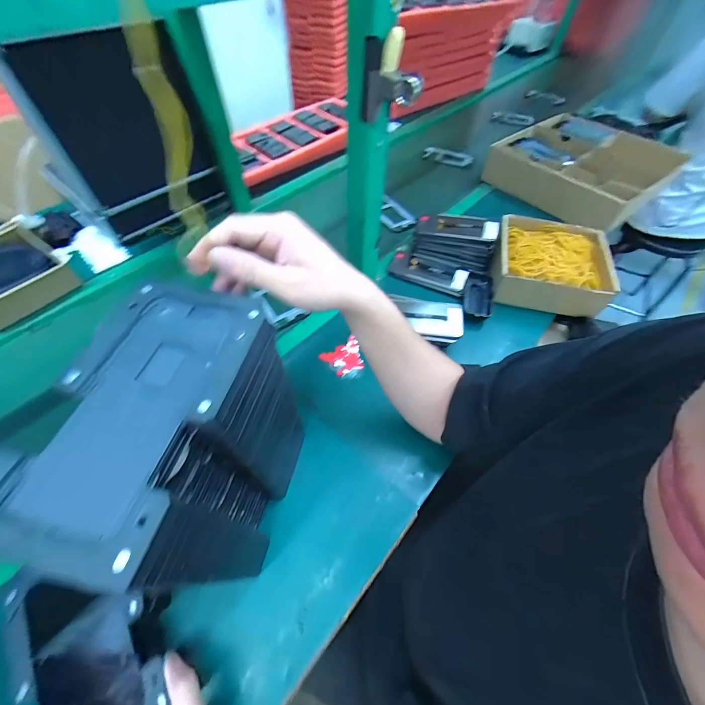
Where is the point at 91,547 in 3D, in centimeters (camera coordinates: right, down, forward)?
(-12.8, 9.6, 15.4)

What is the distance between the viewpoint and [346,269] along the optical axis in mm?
287

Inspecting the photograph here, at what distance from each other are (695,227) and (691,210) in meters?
0.102

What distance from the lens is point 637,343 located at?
0.790 feet

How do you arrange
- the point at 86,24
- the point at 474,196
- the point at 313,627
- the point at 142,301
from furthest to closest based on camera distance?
the point at 474,196 > the point at 86,24 > the point at 313,627 > the point at 142,301

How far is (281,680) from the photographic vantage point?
1.060 ft

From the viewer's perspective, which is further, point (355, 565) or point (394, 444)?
point (394, 444)

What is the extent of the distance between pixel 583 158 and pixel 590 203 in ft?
0.408

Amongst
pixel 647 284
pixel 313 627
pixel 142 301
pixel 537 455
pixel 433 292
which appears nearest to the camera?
pixel 142 301

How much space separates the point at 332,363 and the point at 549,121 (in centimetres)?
104.7

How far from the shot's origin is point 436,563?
1.154 ft

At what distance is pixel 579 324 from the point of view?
59.6cm

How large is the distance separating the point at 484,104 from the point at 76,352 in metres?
1.879

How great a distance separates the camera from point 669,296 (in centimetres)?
151.0

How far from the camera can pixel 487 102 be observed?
1.518 metres

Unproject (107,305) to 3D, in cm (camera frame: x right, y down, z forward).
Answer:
(-49.4, -9.4, 62.9)

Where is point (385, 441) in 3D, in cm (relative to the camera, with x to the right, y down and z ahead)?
(5.0, 13.4, 47.1)

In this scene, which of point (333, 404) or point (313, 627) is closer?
point (313, 627)

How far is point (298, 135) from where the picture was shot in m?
0.922

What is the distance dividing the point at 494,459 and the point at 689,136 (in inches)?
59.11

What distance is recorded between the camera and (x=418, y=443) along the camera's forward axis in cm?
46.6

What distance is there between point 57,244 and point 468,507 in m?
0.960

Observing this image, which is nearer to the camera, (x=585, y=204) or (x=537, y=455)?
(x=537, y=455)
